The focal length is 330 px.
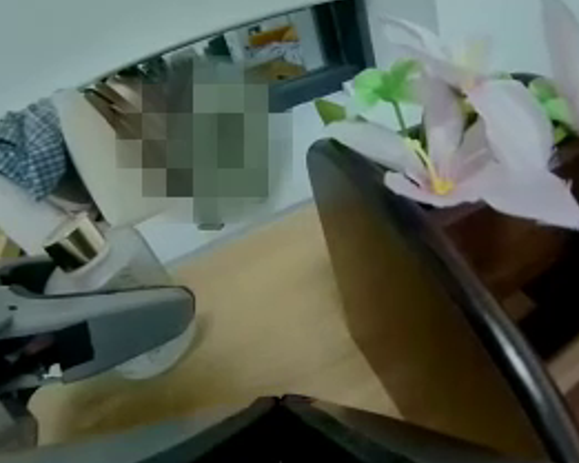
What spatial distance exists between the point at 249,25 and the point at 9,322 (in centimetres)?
70.3

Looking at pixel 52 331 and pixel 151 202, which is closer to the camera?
pixel 52 331

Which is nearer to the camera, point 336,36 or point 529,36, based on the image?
point 529,36

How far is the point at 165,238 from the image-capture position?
566 millimetres

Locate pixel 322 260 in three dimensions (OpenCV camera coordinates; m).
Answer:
(0.025, 0.022, 0.249)

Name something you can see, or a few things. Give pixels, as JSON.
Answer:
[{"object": "flower box", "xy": [551, 300]}]

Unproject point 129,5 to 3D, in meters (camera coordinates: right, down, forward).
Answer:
(-0.304, -0.431, 0.528)

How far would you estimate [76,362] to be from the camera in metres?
0.126

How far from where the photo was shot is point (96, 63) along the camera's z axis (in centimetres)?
55.5

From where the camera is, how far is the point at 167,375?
0.672 ft

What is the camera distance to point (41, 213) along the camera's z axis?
0.473 meters

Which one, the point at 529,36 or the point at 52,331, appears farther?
the point at 529,36

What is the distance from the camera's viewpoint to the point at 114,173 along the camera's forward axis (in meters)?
0.491

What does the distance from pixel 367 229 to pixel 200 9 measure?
2.240 ft

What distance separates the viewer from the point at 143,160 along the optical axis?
0.511 m

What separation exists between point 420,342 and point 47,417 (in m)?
0.261

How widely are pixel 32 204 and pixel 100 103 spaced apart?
0.200 m

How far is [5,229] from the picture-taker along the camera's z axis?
0.453 meters
